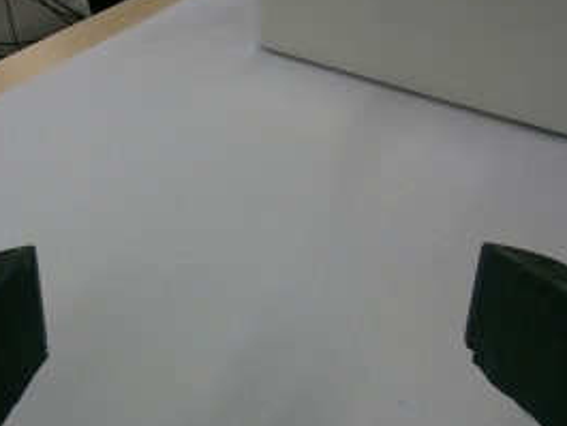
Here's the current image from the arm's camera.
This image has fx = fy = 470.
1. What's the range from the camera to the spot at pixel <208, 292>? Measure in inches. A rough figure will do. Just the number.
9
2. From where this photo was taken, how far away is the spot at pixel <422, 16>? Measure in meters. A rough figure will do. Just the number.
0.33
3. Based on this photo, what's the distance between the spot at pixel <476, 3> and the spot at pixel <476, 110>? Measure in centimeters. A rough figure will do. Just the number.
8
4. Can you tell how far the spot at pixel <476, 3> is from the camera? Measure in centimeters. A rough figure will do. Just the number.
31
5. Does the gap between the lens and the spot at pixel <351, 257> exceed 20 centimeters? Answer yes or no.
Yes.
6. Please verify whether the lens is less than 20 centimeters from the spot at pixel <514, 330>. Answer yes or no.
Yes.
